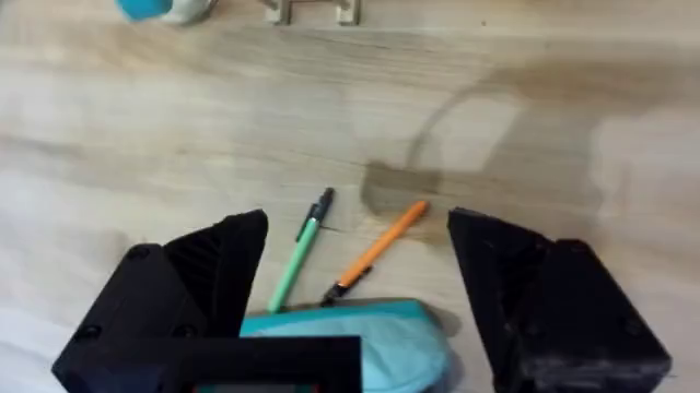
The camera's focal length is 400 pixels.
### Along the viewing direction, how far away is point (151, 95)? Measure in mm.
429 mm

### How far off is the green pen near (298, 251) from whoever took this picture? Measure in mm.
389 mm

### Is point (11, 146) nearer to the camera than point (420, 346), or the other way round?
point (420, 346)

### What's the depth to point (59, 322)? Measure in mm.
508 mm

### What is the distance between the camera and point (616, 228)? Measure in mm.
315 mm

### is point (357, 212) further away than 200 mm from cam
yes

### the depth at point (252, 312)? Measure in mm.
422 mm

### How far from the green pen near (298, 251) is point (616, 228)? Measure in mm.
273 mm

